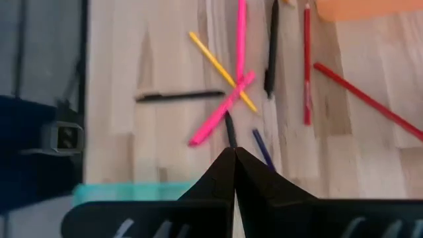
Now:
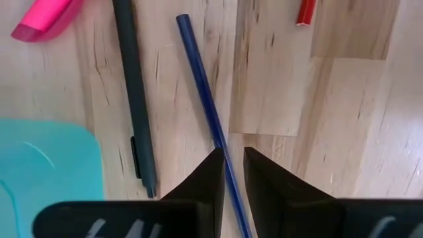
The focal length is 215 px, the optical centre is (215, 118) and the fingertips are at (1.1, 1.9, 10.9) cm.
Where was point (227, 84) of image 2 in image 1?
[278, 156]
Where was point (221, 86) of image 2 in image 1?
[275, 157]
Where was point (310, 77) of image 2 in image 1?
[317, 147]
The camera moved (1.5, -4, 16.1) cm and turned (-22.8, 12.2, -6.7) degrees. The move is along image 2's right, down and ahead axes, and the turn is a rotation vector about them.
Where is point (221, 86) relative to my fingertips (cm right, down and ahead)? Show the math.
In image 1: (275, 157)
Lens distortion: small
Without the rotation = (275, 157) rotated by (22.8, -12.2, 6.7) degrees = (228, 74)
Shift in y = 74 - 86 = -12 px
Pixels from centre = 74 - 118 = -44 px
Depth = (focal length × move down - pixels from centre × move ahead) / shift = (215 × (-4) - (-44) × 16.1) / (-12) = (-860 - (-708.4)) / (-12) = -151.6 / (-12) = 12.6 cm
Right of the camera = (x - centre x) × depth / focal length = (221 - 215) × 12.6 / 215 = 0.4 cm
Down from the camera = (y - centre y) × depth / focal length = (86 - 118) × 12.6 / 215 = -1.9 cm
Offset = (right, down, depth) - fingertips = (0.4, -1.9, 12.6) - (1.1, 1.9, 10.9) = (-0.7, -3.8, 1.7) cm
Is that point where the fingertips would close? no
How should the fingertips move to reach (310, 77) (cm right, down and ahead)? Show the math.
In image 1: (317, 147)
Lens distortion: small
Without the rotation = (317, 147) rotated by (22.8, -12.2, 6.7) degrees = (267, 70)
Shift in x = 267 - 310 = -43 px
Pixels from centre = 267 - 215 = 52 px
Depth = (focal length × move right - pixels from centre × move ahead) / shift = (215 × 1.5 - 52 × 16.1) / (-43) = (322.5 - 837.2) / (-43) = -514.7 / (-43) = 12.0 cm
Right of the camera = (x - centre x) × depth / focal length = (310 - 215) × 12.0 / 215 = 5.3 cm
Down from the camera = (y - centre y) × depth / focal length = (77 - 118) × 12.0 / 215 = -2.3 cm
Offset = (right, down, depth) - fingertips = (5.3, -2.3, 12.0) - (1.1, 1.9, 10.9) = (4.2, -4.2, 1.1) cm
Is that point where the fingertips would close? no
